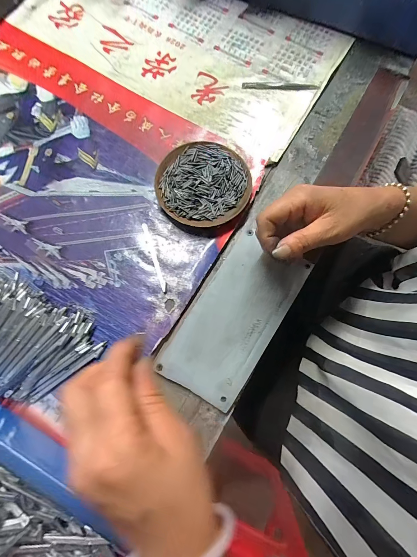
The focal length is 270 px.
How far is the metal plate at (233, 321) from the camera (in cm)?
30.8
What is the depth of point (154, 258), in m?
0.32
